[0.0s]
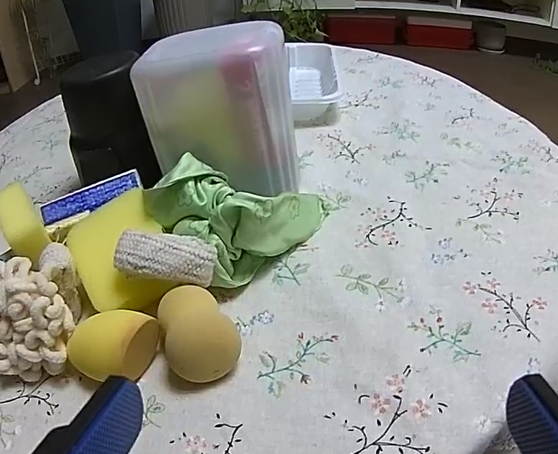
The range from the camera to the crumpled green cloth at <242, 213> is 24.8 centimeters.
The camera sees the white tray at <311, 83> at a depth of 51.9 centimeters.
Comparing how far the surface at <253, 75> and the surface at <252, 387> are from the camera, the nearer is the surface at <252, 387>.
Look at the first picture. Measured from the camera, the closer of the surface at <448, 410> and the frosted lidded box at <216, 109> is the surface at <448, 410>.
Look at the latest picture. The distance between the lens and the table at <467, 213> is 31.2 centimeters.
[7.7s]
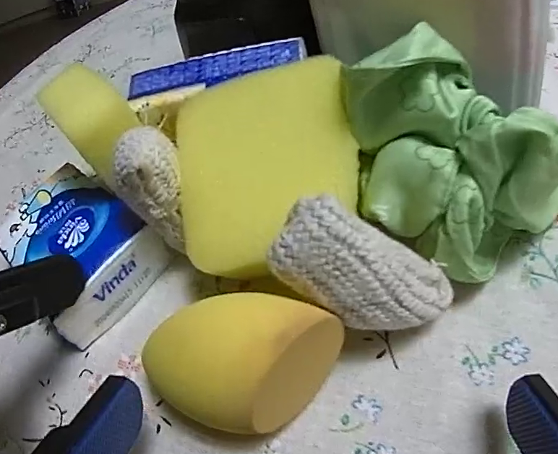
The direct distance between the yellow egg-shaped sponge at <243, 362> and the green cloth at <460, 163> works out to 8.2 centimeters.
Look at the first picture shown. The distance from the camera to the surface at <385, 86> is 50.2 centimeters.
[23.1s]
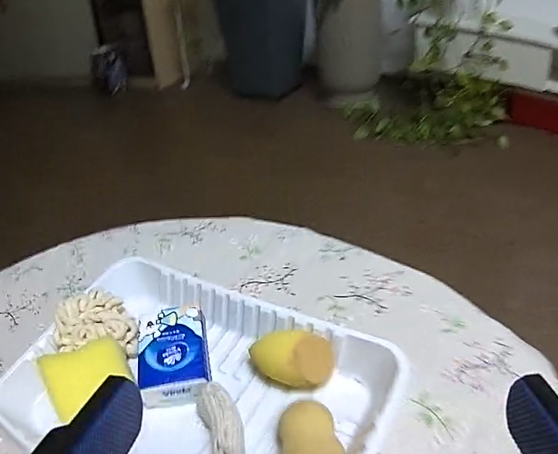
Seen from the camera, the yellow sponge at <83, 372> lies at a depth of 28.0 centimeters.
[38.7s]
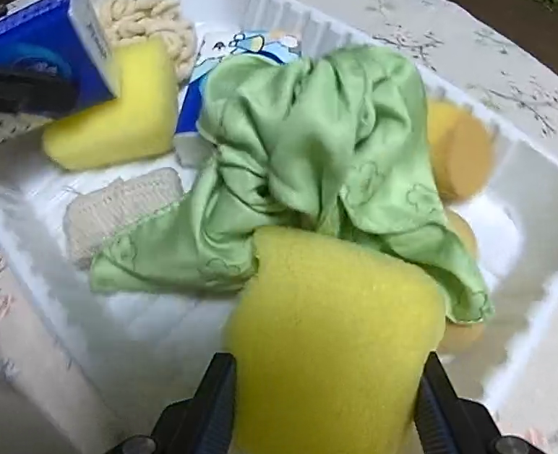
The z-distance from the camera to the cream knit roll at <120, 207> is 18.7 centimeters.
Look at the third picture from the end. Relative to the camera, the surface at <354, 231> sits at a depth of 10.6 centimeters.
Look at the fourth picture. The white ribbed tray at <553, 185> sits 17.0 centimeters from the camera.
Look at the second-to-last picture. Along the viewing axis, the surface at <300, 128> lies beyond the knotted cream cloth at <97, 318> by 137.7 centimeters.
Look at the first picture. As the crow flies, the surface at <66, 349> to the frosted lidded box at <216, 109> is 17.3 centimeters.
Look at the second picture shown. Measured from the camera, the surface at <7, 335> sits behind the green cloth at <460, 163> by 4.4 centimeters.
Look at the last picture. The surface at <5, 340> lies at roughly 16.6 centimeters from the camera.
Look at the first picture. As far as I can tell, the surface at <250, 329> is 24.9 centimeters from the camera.
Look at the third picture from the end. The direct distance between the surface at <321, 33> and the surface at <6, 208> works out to 20.1 centimeters.
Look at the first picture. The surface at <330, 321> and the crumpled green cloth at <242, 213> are 7.9 centimeters apart.
